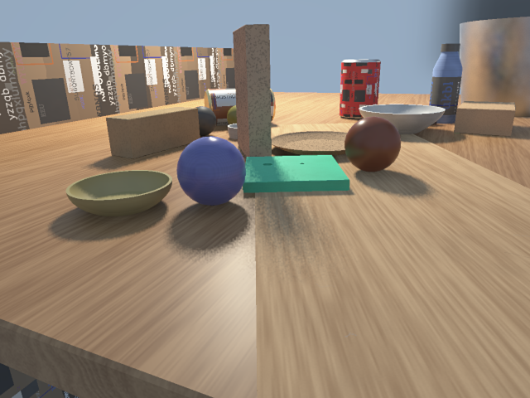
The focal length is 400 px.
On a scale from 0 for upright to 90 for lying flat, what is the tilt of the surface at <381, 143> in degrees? 15°
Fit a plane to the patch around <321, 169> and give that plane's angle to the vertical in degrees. 90°
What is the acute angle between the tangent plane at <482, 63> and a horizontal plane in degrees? 81°
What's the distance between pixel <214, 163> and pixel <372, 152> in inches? 7 inches
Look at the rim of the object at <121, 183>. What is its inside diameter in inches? 3 inches
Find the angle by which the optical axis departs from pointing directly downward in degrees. 71°
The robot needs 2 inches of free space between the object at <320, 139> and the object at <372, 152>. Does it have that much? No
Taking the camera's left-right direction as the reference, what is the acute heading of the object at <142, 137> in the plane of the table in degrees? 57°
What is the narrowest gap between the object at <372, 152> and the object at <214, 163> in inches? 5 inches
